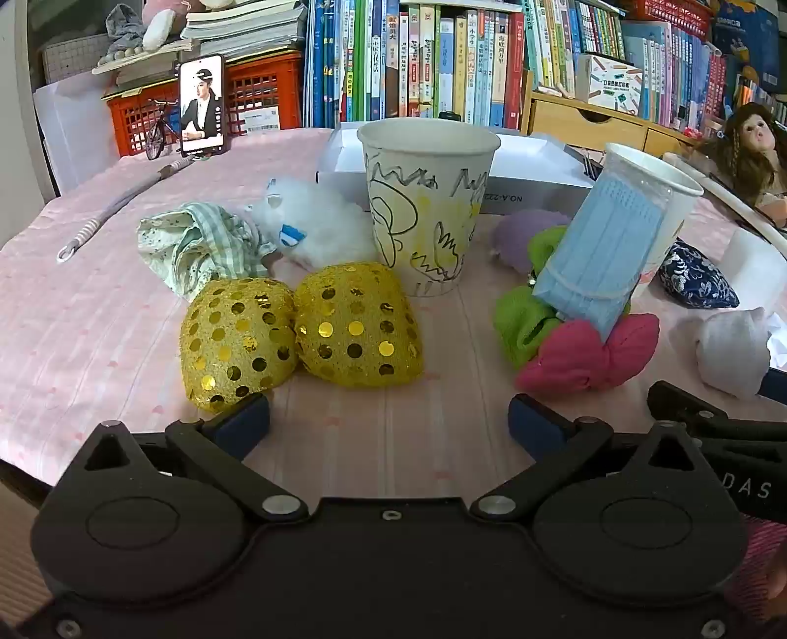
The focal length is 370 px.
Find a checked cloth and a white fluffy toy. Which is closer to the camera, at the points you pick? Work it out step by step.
Checked cloth: at (201, 245), depth ≈ 16.3 cm
White fluffy toy: at (315, 224), depth ≈ 19.2 cm
Comparison: 16.3 < 19.2
Closer: checked cloth
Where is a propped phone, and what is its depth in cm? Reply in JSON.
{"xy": [201, 105], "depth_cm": 43.4}
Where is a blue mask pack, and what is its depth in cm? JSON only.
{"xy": [602, 250], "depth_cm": 13.9}
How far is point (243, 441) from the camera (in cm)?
11.5
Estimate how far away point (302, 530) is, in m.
0.05
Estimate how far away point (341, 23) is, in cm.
43.7
